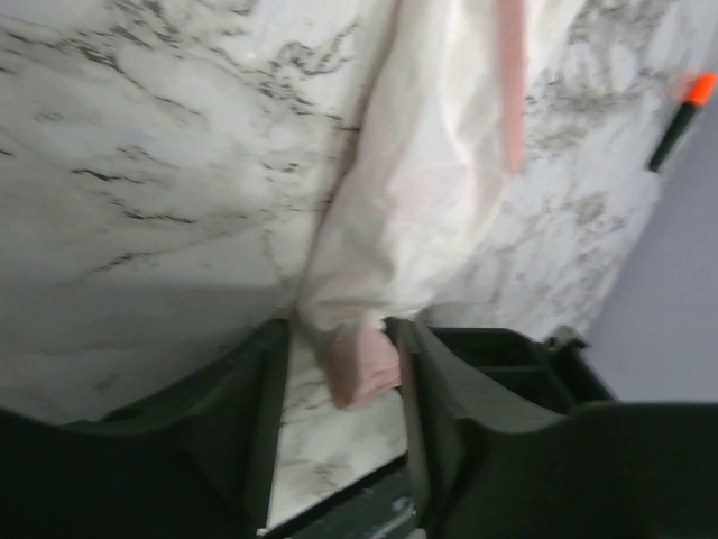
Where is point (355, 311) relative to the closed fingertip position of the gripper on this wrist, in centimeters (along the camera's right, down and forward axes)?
(0.4, -0.5, 1.2)

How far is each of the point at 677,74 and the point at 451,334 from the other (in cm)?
37.1

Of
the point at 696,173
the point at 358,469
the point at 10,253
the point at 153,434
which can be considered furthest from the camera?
the point at 696,173

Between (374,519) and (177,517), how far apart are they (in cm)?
29.8

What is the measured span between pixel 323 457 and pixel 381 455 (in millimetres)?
70

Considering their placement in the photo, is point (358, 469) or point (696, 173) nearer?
point (358, 469)

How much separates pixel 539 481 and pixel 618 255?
635mm

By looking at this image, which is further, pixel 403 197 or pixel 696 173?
pixel 696 173

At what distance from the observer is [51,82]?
0.078m

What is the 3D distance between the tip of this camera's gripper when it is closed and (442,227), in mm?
55

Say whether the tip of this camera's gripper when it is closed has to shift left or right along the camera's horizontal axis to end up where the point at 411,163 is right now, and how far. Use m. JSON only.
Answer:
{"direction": "right", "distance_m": 0.022}

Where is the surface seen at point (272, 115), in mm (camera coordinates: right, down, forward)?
(-23, -41, 113)

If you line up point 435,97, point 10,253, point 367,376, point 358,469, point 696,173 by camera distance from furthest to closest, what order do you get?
1. point 696,173
2. point 358,469
3. point 367,376
4. point 435,97
5. point 10,253

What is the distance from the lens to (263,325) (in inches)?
5.70

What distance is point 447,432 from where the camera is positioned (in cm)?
9.3

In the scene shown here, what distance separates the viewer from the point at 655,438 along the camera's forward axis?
34mm

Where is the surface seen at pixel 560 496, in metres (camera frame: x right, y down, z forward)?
(0.023, 0.025, 0.050)

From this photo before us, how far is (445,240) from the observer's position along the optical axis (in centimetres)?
17.3

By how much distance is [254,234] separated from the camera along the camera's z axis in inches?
4.99

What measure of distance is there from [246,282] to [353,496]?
21.1 centimetres

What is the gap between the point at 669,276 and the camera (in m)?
0.663

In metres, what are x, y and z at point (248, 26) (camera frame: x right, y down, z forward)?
(-0.026, -0.056, 0.099)

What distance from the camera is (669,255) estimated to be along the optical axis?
0.661 m

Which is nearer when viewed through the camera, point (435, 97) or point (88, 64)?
point (88, 64)

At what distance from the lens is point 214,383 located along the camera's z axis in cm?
9.3

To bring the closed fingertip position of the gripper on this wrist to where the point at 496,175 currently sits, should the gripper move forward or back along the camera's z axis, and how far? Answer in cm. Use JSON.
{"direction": "forward", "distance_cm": 2.6}
